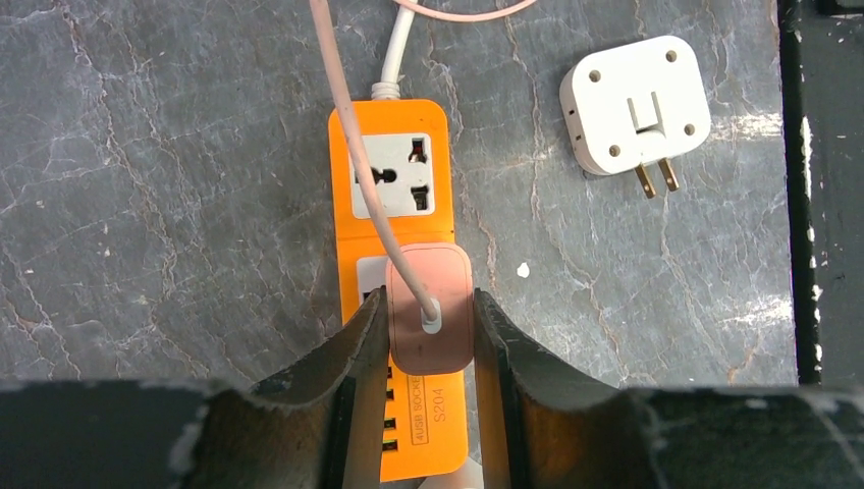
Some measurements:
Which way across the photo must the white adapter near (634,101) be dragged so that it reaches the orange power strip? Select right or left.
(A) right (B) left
B
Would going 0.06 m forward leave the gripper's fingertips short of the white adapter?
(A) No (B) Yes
B
